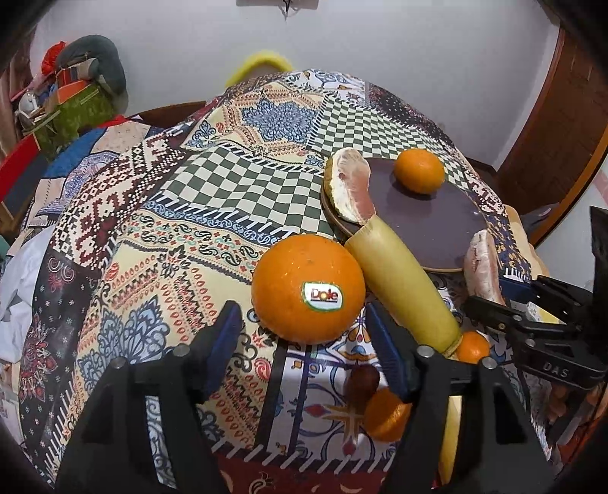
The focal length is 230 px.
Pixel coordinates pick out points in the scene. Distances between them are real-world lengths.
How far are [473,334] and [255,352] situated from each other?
0.506 feet

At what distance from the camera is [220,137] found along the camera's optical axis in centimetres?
26.8

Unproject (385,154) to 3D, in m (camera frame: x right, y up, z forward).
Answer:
(0.122, 0.136, 0.319)

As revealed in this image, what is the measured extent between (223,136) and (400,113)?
1.305 feet

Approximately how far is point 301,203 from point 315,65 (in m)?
1.242

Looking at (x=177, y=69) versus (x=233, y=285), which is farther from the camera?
(x=177, y=69)

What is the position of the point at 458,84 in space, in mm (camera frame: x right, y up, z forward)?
(1046, 1088, 1041)

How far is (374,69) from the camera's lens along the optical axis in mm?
1032

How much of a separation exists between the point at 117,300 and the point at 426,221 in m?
0.290

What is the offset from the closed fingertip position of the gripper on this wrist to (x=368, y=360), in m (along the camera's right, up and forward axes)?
(0.042, -0.041, 0.006)

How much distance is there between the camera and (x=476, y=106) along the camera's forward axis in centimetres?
115.3

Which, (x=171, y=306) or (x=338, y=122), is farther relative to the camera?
(x=338, y=122)

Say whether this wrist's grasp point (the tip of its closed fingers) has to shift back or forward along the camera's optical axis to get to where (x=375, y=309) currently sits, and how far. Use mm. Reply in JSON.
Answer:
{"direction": "back", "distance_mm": 26}

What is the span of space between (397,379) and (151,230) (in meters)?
0.194

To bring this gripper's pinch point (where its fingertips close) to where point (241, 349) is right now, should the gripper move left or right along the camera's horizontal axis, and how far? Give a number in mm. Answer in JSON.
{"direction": "left", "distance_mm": 38}

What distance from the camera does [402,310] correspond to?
135 mm

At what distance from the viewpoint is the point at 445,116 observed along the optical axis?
50.18 inches

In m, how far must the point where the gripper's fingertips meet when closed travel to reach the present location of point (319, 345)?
0.032

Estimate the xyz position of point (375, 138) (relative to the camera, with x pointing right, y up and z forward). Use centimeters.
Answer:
(11.6, 17.4, 34.2)

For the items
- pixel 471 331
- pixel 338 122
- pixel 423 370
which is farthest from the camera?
pixel 338 122

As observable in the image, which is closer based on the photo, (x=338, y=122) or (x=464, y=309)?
(x=464, y=309)

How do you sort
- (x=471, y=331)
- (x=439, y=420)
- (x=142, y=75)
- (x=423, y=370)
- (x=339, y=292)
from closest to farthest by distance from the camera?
(x=439, y=420) → (x=423, y=370) → (x=339, y=292) → (x=471, y=331) → (x=142, y=75)

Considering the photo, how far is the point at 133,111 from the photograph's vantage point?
100.5cm

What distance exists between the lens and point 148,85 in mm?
900

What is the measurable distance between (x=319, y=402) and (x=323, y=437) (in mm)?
23

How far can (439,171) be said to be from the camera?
0.232 m

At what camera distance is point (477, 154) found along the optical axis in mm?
1554
